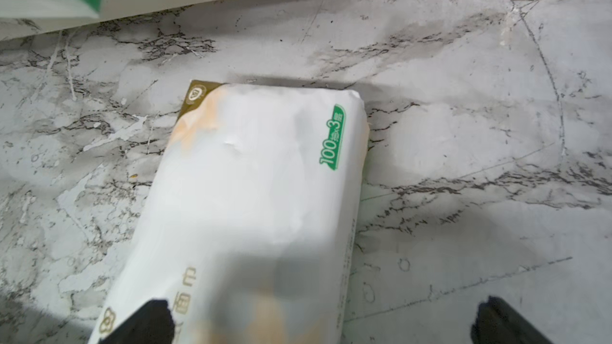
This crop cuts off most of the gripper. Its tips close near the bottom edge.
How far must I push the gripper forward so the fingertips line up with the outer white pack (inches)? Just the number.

1.2

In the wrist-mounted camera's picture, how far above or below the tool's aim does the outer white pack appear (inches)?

up: 0.1

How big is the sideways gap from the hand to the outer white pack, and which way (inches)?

left: 1.2

